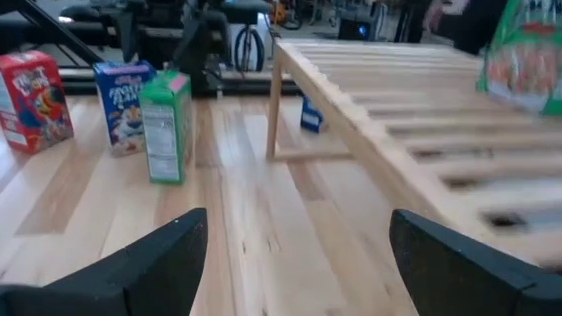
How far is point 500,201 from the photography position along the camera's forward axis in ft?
0.450

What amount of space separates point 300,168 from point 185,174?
16.8cm

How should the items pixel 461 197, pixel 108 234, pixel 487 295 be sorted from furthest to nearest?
pixel 108 234
pixel 461 197
pixel 487 295

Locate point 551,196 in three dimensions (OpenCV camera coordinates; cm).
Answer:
(11.9, 1.7, 14.4)

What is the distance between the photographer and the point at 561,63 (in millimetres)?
235

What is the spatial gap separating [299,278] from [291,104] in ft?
1.600

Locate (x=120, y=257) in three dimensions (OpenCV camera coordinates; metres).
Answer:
(-0.035, 0.022, 0.068)

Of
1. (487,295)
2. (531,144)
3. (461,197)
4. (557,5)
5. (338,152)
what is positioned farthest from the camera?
(338,152)

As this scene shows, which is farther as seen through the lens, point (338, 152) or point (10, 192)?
point (338, 152)

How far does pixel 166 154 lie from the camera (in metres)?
0.398

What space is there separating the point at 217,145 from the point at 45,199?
24.7 cm

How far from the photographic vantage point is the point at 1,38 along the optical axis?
58.7 centimetres

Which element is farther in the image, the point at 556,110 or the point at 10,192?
the point at 10,192

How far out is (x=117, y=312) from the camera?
54 mm

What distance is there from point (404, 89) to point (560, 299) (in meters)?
0.247

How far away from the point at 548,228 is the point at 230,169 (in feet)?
1.261

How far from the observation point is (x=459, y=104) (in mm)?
254

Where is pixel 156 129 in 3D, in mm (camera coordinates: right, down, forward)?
(-149, -34, 381)

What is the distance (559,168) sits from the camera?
0.170m

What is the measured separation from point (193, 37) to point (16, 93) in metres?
0.246

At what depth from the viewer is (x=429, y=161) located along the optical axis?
163 mm

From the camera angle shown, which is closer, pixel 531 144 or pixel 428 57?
pixel 531 144

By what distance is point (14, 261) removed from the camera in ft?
0.946
